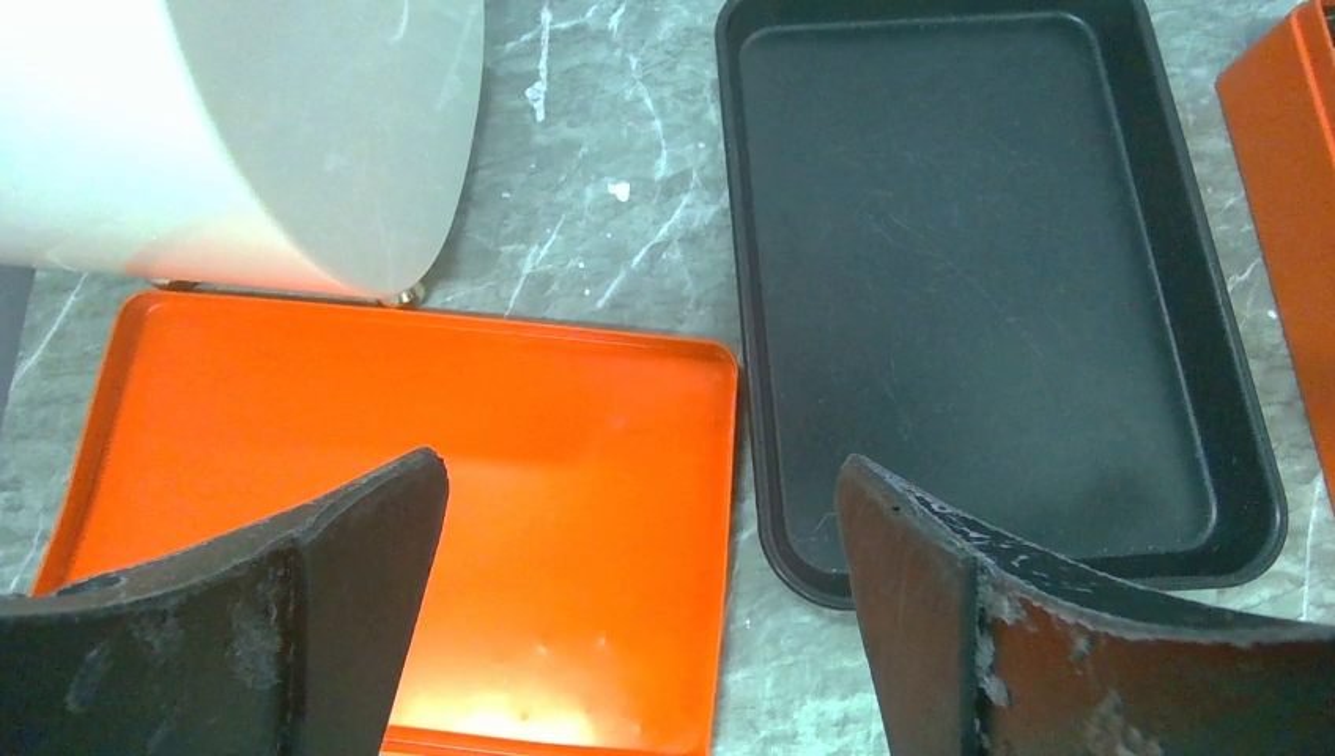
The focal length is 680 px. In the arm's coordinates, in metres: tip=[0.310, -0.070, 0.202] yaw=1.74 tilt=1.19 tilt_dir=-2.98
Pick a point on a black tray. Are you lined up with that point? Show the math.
Black tray: pixel (989, 326)
Spot straight below the gripper: (649, 533)
Gap right in the image ≈ 0.177 m
Gap up in the image ≈ 0.107 m
Image right, in the arm's axes = (cos(yaw), sin(yaw)) = (cos(1.74), sin(1.74)) = (-0.168, 0.986)
Image up, in the arm's axes = (-sin(yaw), cos(yaw)) = (-0.986, -0.168)
Move = gap right · image right + gap up · image up = 0.177 · (-0.168, 0.986) + 0.107 · (-0.986, -0.168) = (-0.135, 0.157) m
Goal = tip + move = (0.310, -0.070) + (-0.135, 0.157) = (0.175, 0.087) m
Length of the move = √((-0.135)² + 0.157²) = 0.207 m
Lined up (within 0.02 m)? 0.207 ≥ 0.02, so no
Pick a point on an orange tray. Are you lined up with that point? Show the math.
Orange tray: pixel (266, 394)
Spot straight below the gripper: (649, 533)
Gap right in the image ≈ -0.199 m
Gap up in the image ≈ 0.069 m
Image right, in the arm's axes = (cos(yaw), sin(yaw)) = (cos(1.74), sin(1.74)) = (-0.168, 0.986)
Image up, in the arm's axes = (-sin(yaw), cos(yaw)) = (-0.986, -0.168)
Move = gap right · image right + gap up · image up = -0.199 · (-0.168, 0.986) + 0.069 · (-0.986, -0.168) = (-0.035, -0.208) m
Goal = tip + move = (0.310, -0.070) + (-0.035, -0.208) = (0.275, -0.278) m
Length of the move = √((-0.035)² + (-0.208)²) = 0.211 m
Lined up (within 0.02 m)? 0.211 ≥ 0.02, so no
